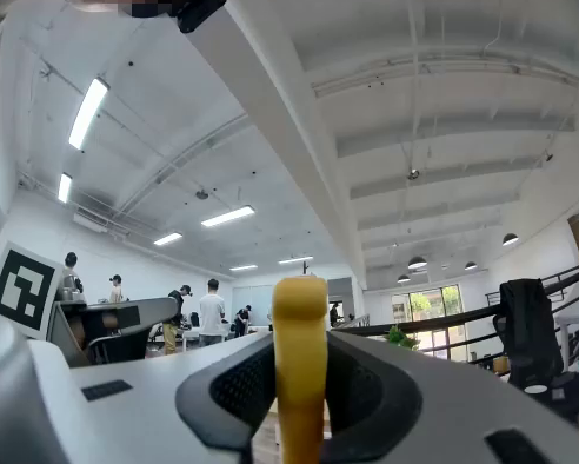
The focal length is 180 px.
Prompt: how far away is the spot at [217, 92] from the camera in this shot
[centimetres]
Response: 184.5

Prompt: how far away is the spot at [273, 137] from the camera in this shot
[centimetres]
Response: 105.8

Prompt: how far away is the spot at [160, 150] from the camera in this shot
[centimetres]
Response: 248.4

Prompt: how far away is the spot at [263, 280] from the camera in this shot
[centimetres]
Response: 686.9

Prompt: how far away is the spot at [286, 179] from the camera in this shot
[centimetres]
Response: 365.3

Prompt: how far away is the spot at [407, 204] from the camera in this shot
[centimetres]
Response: 428.9

